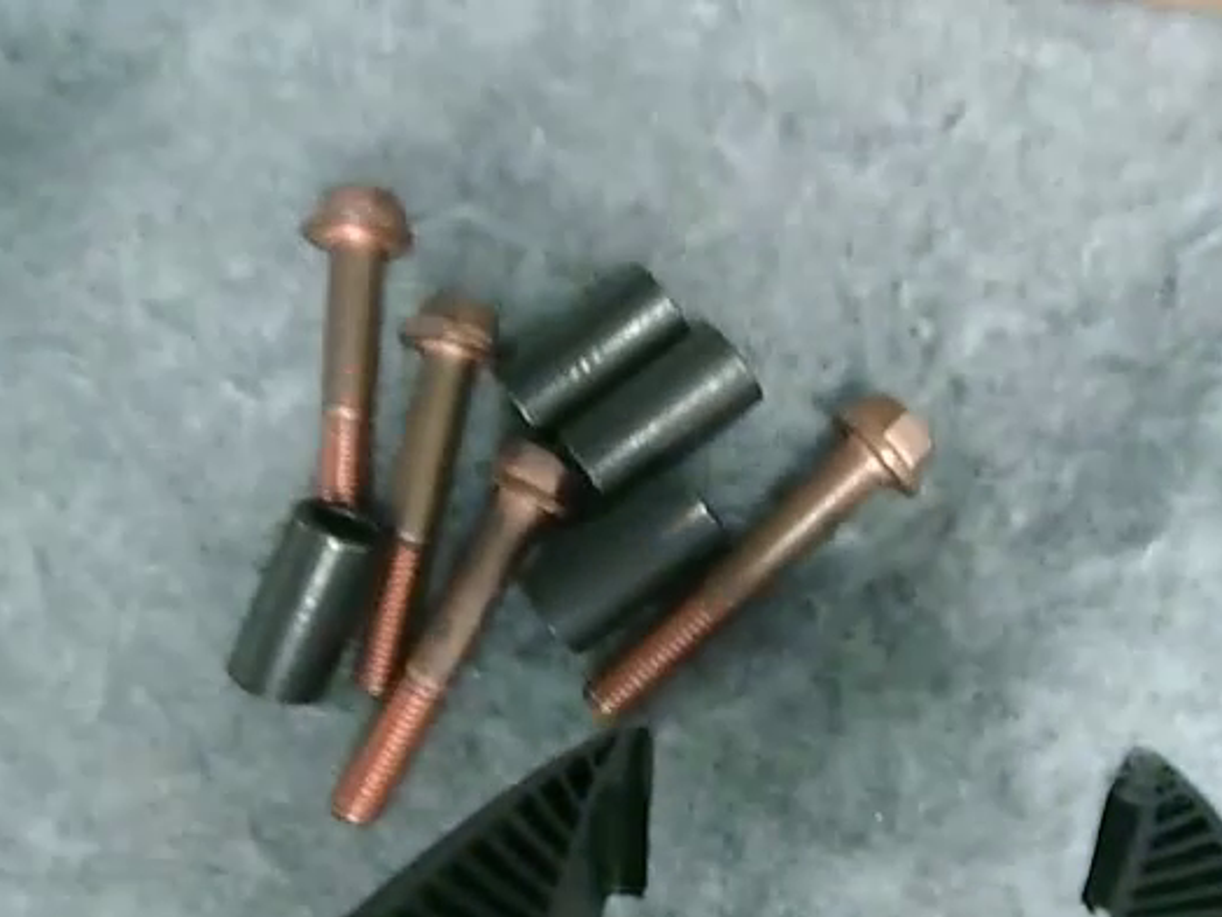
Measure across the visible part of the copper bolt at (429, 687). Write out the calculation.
Physical size ≈ 7.1 cm
Opposite edges: (363, 822), (546, 451)
Size in the image = √((546 − 363)² + (822 − 451)²) = 414 px
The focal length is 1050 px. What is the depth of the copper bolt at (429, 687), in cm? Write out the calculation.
Distance from the camera = focal length × physical size ÷ size in the image = 1050 × 7.1 ÷ 414 = 18.0 cm
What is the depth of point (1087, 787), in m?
0.167
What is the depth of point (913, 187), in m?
0.196
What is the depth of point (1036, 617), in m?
0.174
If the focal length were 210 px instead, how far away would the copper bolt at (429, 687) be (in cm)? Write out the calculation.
Distance from the camera = focal length × physical size ÷ size in the image = 210 × 7.1 ÷ 414 = 3.6 cm
